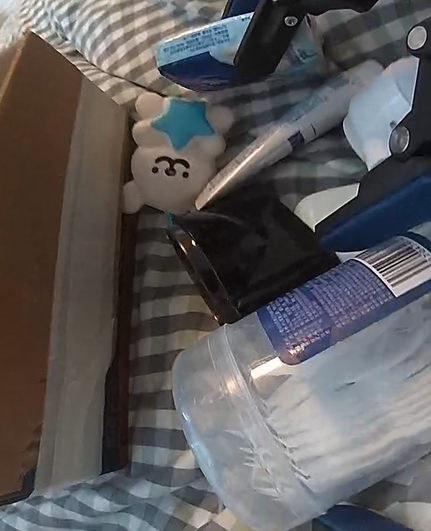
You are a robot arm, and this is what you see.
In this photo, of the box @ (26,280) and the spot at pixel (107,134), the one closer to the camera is the box @ (26,280).
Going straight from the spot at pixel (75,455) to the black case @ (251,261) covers 11.1cm.
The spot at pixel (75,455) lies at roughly 15.1cm from the camera.
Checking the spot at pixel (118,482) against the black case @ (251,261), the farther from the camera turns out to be the spot at pixel (118,482).
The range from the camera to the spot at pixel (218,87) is 18.8cm.
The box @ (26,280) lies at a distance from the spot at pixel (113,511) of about 12.3cm.
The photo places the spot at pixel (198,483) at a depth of 15.3cm.
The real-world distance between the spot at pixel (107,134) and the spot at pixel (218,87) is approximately 6.5cm.
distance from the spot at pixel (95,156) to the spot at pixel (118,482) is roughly 16.6cm
